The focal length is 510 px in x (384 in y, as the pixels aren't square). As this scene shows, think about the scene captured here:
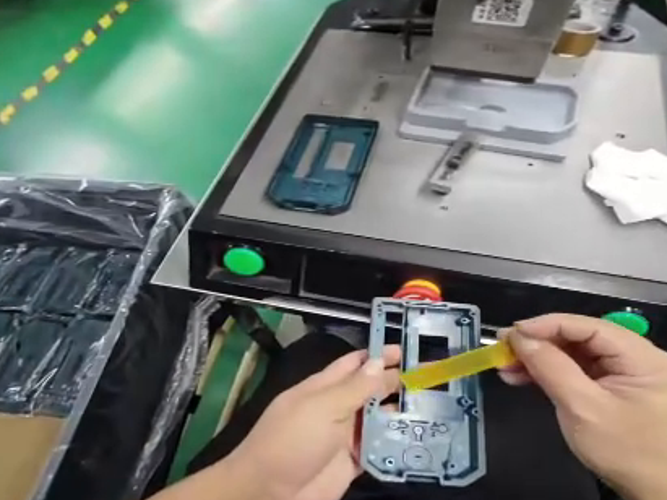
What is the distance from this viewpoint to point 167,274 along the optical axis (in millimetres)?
482

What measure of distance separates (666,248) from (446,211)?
0.171 m

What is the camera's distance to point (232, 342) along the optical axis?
1.075 m

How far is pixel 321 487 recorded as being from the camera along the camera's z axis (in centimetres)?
28.7

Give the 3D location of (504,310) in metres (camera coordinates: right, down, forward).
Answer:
(0.130, 0.060, 0.391)

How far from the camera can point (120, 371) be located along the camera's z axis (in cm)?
51.0

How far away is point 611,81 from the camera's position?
51.5 centimetres

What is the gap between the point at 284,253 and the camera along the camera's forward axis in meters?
0.432

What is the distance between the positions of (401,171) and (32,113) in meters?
1.858

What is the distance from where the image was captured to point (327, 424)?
0.282m

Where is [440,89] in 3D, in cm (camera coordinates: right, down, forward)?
(10.5, -20.9, 49.1)

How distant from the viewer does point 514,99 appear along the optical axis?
47.4 centimetres

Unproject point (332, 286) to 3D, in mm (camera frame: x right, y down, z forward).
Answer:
(-1, 41, 443)

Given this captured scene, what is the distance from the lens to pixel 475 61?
0.384 metres
